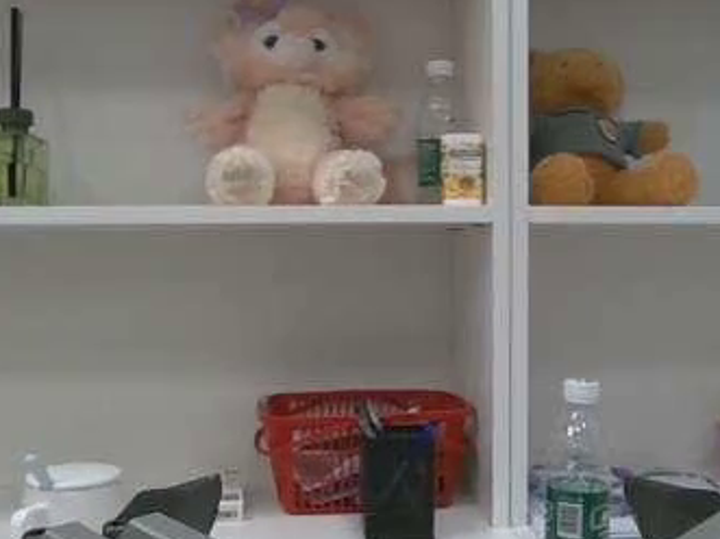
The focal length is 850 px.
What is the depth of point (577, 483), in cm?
76.2
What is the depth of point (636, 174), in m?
0.993
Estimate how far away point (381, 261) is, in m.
1.137
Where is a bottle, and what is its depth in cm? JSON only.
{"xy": [579, 477], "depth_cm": 76.3}
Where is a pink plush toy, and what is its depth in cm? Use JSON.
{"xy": [299, 133], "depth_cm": 97.3}
